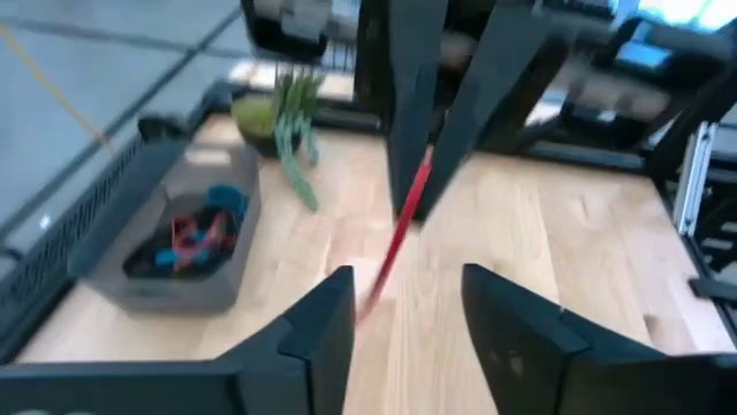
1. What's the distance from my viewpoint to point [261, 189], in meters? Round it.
0.51 m
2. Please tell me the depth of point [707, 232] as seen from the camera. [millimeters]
579 mm
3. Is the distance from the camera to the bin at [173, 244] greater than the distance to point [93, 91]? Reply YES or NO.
NO
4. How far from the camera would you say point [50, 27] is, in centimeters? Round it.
255 cm
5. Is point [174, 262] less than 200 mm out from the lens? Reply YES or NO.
NO
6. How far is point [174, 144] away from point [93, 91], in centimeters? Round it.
219 cm
